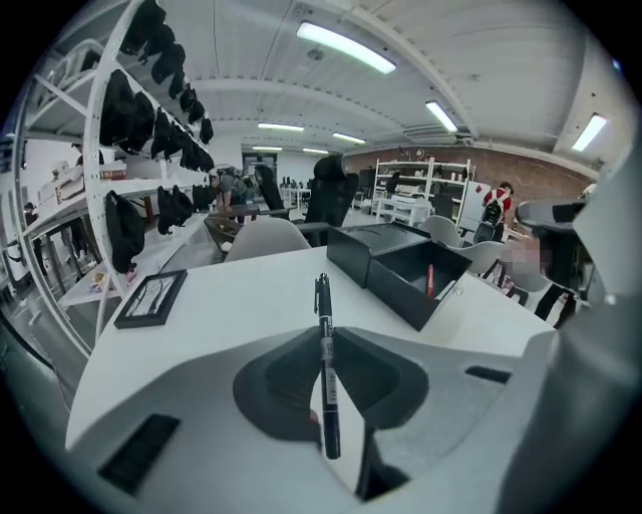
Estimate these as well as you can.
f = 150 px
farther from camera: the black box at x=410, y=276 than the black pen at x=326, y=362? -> Yes
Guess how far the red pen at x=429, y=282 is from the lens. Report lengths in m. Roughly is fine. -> Maybe 0.26 m.
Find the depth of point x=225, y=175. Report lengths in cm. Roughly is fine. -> It's roughly 198 cm from the lens.
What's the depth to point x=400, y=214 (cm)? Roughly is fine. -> Estimated at 242 cm.
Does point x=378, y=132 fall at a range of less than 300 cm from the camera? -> No
